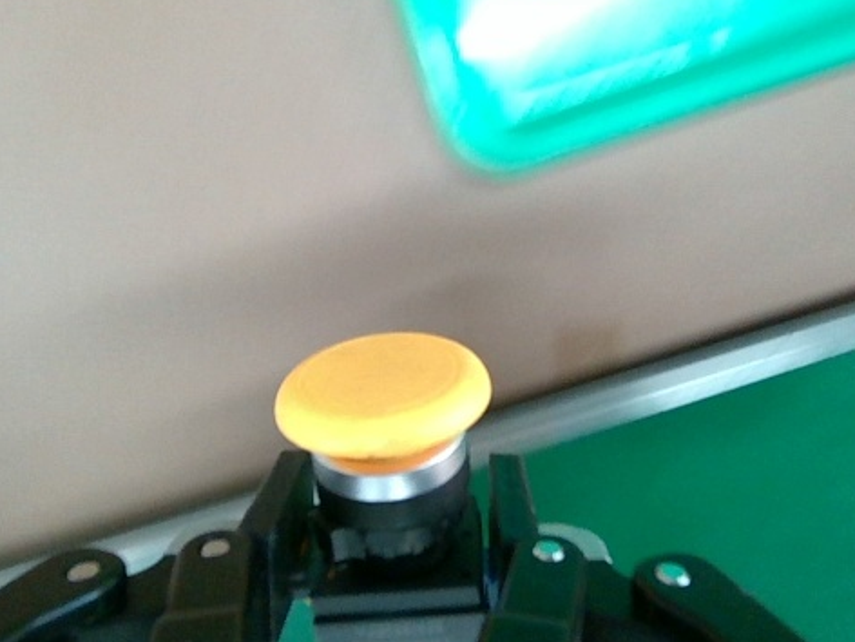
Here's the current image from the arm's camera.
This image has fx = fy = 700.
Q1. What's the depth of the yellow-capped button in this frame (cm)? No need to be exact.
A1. About 13cm

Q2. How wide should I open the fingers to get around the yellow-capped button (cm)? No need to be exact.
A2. About 4cm

